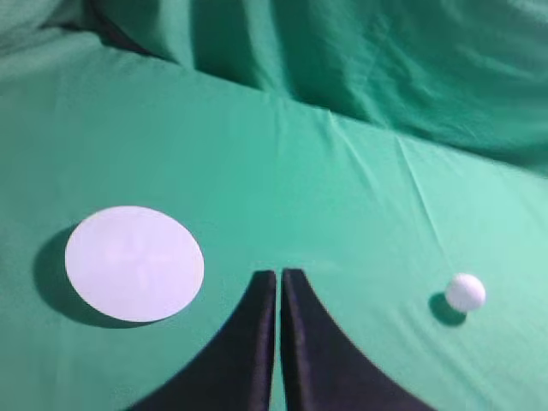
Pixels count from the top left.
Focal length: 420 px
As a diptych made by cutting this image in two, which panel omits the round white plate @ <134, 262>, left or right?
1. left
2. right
2. right
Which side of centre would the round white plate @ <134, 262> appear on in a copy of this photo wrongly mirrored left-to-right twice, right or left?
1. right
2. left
2. left
